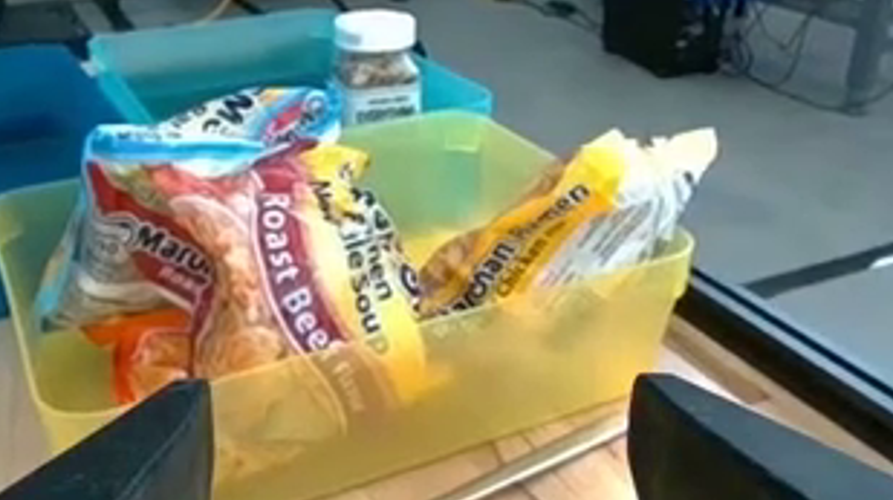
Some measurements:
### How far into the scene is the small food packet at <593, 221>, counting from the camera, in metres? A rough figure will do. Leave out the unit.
0.33

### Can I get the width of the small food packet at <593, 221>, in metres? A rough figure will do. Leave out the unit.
0.04

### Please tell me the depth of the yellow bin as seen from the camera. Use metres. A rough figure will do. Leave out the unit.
0.35

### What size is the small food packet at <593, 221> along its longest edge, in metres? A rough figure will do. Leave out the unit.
0.11

